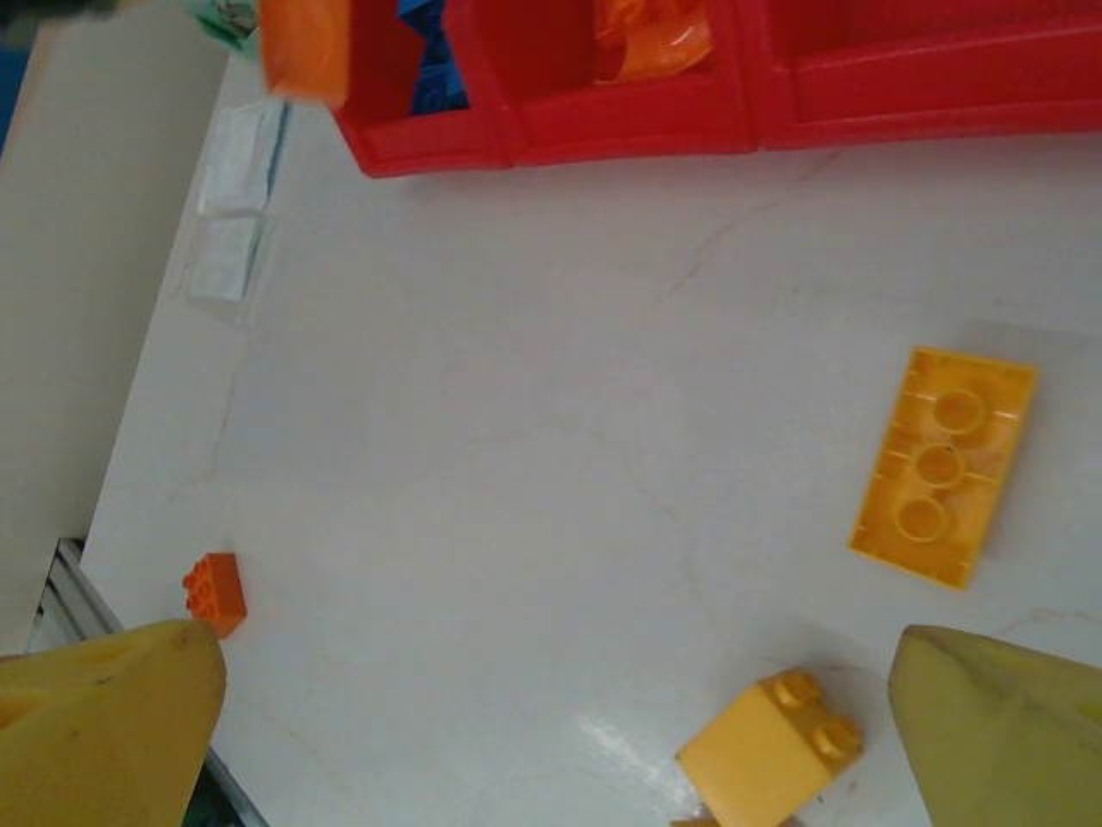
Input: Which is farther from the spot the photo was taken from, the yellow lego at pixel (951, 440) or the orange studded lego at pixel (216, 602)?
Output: The orange studded lego.
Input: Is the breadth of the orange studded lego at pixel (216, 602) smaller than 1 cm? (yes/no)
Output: No.
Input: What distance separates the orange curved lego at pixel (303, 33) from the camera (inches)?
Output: 7.9 in.
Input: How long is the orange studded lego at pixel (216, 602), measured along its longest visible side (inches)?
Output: 2.2 in.
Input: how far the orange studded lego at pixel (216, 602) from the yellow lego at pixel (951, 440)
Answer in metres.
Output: 0.419 m.
